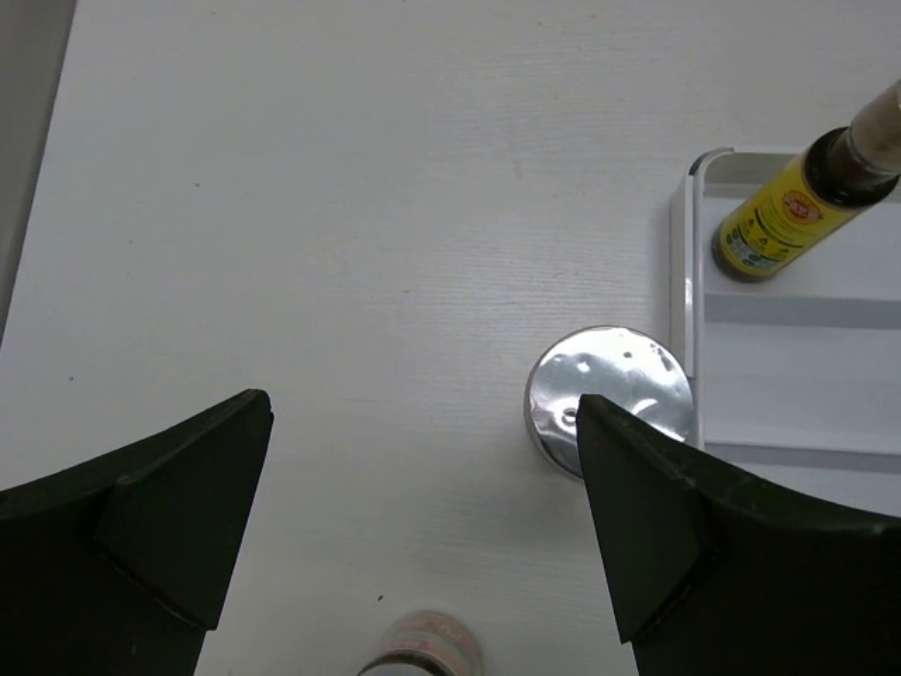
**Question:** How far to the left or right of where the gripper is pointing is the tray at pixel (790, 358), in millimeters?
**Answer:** Right 210 millimeters

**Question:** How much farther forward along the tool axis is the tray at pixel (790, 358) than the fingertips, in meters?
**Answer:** ~0.116 meters

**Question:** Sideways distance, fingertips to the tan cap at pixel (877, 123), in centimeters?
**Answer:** Right 16.1 centimeters

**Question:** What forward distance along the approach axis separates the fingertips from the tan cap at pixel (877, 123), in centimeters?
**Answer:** ~10.5 centimeters

